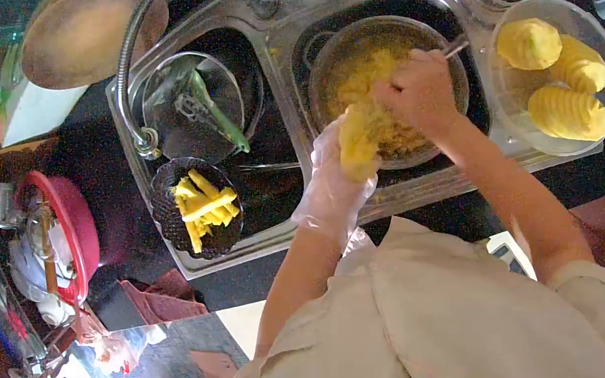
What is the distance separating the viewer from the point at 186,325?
1819mm

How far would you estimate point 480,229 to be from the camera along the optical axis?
1.406ft

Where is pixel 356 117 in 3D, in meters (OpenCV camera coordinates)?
(0.068, -0.094, 0.392)

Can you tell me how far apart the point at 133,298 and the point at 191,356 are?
1.664 meters

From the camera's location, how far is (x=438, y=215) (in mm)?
458

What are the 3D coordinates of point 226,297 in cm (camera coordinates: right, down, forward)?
(-17.2, 22.7, 62.1)

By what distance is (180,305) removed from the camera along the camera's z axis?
2.158 ft

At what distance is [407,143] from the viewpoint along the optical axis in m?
0.551

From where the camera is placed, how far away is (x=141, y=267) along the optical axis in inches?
26.36

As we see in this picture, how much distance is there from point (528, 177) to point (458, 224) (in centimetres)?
16.1

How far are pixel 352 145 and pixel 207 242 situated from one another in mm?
375

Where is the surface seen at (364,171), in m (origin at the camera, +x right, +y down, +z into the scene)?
(0.078, -0.023, 0.381)

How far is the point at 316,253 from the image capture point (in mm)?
361

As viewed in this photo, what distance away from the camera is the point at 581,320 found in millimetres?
139

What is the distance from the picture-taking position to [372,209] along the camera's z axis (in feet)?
1.599
